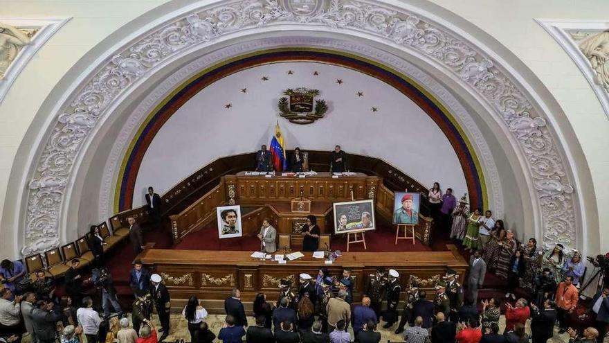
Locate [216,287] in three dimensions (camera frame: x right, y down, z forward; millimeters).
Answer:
(-1756, 2318, 7992)

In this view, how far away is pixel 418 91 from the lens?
11.4m

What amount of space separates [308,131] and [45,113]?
7.42 metres

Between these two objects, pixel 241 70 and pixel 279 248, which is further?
pixel 241 70

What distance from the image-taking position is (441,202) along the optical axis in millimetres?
11672

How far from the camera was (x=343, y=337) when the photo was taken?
5.57 m

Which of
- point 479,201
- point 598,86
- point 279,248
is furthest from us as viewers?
point 479,201

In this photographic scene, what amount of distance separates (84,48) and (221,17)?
8.26ft

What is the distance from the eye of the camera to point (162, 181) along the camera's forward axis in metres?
12.5

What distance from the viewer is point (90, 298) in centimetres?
610

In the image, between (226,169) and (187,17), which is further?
(226,169)

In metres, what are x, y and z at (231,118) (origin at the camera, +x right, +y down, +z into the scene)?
(-2.30, -1.68, 12.58)

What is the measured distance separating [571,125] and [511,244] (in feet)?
9.24

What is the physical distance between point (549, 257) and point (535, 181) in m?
1.58

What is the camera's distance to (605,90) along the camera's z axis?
7.31 meters

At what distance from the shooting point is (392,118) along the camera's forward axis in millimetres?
12289

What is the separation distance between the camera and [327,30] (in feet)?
25.5

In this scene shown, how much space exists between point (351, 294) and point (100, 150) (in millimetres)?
7217

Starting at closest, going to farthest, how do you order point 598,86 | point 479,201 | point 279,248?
point 598,86, point 279,248, point 479,201

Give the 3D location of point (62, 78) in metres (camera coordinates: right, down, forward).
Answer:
(-4.45, -1.71, 7.33)

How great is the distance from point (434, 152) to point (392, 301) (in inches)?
242

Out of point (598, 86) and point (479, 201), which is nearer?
point (598, 86)

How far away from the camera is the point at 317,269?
7.81m
